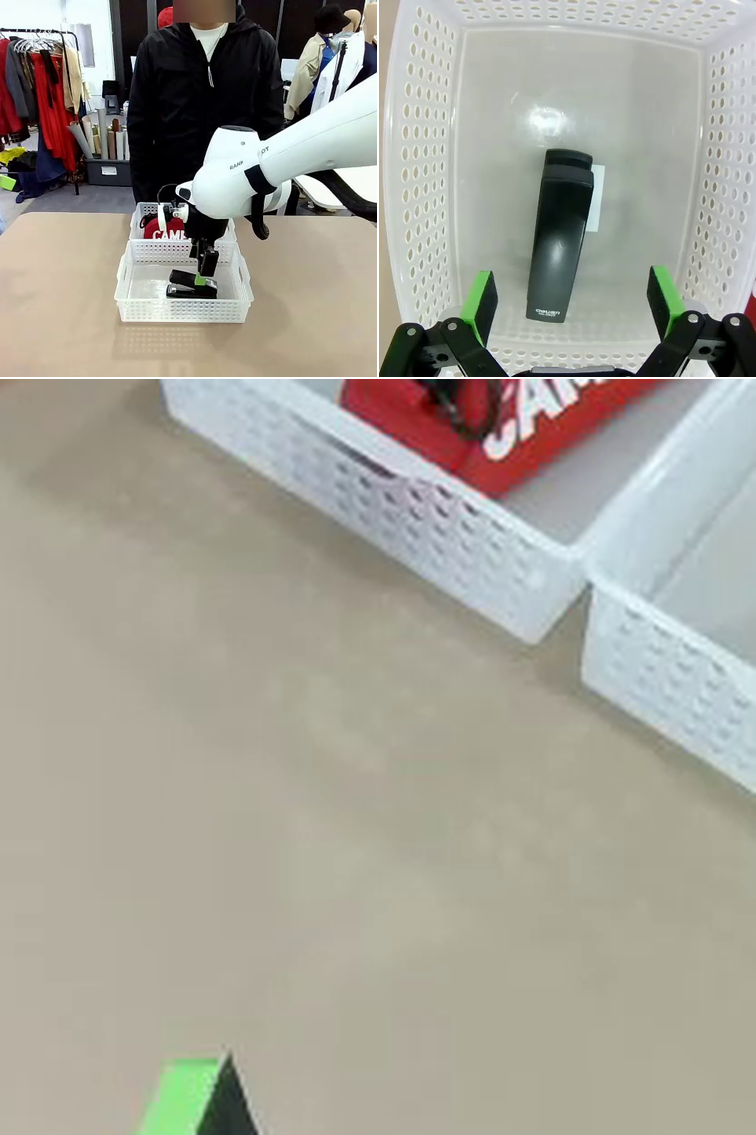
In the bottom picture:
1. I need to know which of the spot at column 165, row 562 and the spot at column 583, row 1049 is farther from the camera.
The spot at column 165, row 562
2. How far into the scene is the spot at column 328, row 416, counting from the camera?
~18.3 inches
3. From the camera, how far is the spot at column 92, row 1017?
~17.0 inches
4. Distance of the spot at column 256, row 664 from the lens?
~19.7 inches
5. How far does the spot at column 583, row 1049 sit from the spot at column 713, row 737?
~4.9 inches
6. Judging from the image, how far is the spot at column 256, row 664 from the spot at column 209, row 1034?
~5.7 inches
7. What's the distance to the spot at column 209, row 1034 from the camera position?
~17.0 inches
